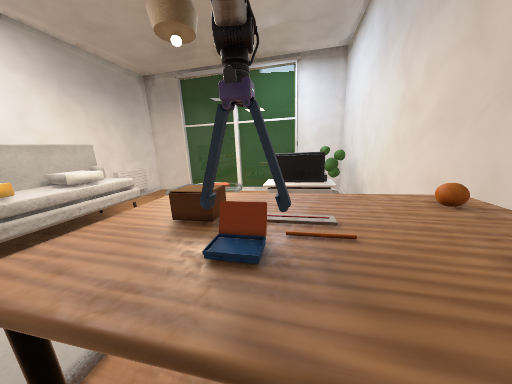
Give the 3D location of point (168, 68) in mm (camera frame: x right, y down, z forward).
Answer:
(-1877, -2649, 4070)

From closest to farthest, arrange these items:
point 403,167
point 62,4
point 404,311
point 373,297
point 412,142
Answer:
1. point 404,311
2. point 373,297
3. point 412,142
4. point 403,167
5. point 62,4

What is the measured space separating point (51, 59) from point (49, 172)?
1738mm

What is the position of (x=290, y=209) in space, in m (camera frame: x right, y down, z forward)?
(0.135, 0.068, 0.741)

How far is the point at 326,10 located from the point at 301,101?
1415 mm

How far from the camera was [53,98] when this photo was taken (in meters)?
2.812

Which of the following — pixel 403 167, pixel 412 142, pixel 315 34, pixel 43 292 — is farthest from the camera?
pixel 315 34

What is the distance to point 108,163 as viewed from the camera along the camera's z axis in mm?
3629

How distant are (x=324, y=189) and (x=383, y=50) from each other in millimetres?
1578

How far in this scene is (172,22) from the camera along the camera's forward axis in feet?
6.331

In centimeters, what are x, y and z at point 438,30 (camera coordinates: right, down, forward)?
(113.7, -100.6, 118.2)

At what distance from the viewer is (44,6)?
2.236m

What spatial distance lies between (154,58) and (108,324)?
463.2cm

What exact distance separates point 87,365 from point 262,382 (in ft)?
3.878

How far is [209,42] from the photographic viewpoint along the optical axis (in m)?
3.147

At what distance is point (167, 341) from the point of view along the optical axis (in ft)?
0.818

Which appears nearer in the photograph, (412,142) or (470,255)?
(470,255)

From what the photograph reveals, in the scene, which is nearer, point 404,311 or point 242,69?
point 404,311

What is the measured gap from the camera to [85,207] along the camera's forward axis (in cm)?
224.0

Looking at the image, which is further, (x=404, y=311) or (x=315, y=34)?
(x=315, y=34)

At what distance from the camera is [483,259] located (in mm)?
387

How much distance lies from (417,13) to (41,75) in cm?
442.0

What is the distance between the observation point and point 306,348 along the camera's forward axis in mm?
233
